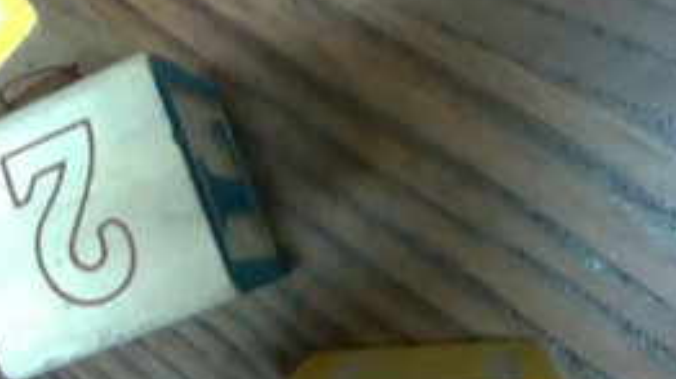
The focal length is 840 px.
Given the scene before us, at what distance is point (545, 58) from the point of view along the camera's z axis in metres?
0.115

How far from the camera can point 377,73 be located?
0.118 meters

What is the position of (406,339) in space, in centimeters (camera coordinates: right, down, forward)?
(0.9, 2.0, 11.7)

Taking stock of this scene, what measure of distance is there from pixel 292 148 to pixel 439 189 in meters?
0.021

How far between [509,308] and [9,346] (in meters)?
0.064

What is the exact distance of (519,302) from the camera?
0.377 ft

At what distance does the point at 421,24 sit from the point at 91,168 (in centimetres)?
5.1

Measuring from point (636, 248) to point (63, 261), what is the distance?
0.236 feet

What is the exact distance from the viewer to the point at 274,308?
0.119 meters

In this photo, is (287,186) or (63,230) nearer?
(63,230)

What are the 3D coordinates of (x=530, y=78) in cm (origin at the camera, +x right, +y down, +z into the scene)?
(2.5, -1.5, 11.5)

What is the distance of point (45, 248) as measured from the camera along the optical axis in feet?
0.303

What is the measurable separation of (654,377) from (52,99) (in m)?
0.082

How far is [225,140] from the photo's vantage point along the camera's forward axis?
11.3cm

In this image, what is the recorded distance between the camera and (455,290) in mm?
116

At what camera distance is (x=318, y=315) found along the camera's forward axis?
11.9 centimetres

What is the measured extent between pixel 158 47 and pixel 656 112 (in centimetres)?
6.9

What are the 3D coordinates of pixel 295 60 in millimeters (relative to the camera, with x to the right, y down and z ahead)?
(-6, -19, 120)

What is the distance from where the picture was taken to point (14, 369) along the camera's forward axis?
0.093 m

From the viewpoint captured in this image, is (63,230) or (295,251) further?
(295,251)

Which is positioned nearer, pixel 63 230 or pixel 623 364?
pixel 63 230
